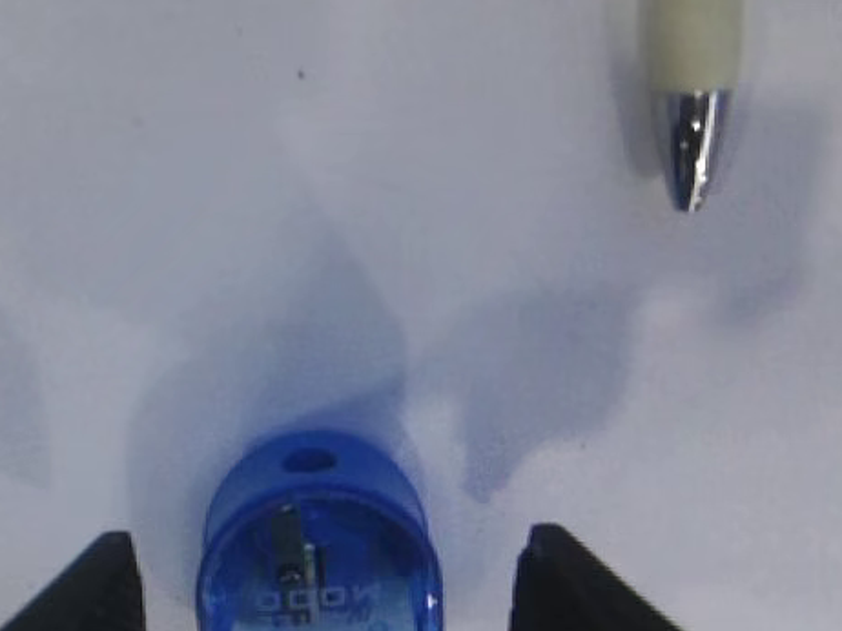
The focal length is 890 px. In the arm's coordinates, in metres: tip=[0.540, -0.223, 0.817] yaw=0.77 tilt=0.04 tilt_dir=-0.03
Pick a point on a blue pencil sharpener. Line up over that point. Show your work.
Blue pencil sharpener: pixel (318, 573)
Where the gripper would land: (323, 537)
Offset right in the picture: about -0.001 m
Offset up in the picture: about -0.006 m
Picture right, in the arm's axes = (cos(yaw), sin(yaw)) = (cos(0.77), sin(0.77)) = (0.718, 0.696)
Picture up, in the arm's axes = (-sin(yaw), cos(yaw)) = (-0.696, 0.718)
Move = offset right * picture right + offset up * picture up = -0.001 * (0.718, 0.696) + (-0.006) * (-0.696, 0.718) = (0.003, -0.005) m
Goal = tip + move = (0.540, -0.223) + (0.003, -0.005) = (0.543, -0.228) m
Distance to move = sqrt(0.003^2 + (-0.005)^2) = 0.006 m
Lined up to begin with (within 0.02 m)? 0.006 < 0.02, so yes
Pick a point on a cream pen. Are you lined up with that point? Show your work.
Cream pen: pixel (693, 73)
Where the gripper would land: (323, 537)
Offset right in the picture: about 0.047 m
Offset up in the picture: about 0.060 m
Picture right, in the arm's axes = (cos(yaw), sin(yaw)) = (cos(0.77), sin(0.77)) = (0.718, 0.696)
Picture up, in the arm's axes = (-sin(yaw), cos(yaw)) = (-0.696, 0.718)
Move = offset right * picture right + offset up * picture up = 0.047 * (0.718, 0.696) + 0.060 * (-0.696, 0.718) = (-0.008, 0.076) m
Goal = tip + move = (0.540, -0.223) + (-0.008, 0.076) = (0.532, -0.147) m
Distance to move = sqrt((-0.008)^2 + 0.076^2) = 0.076 m
Lined up (within 0.02 m)? 0.076 >= 0.02, so no
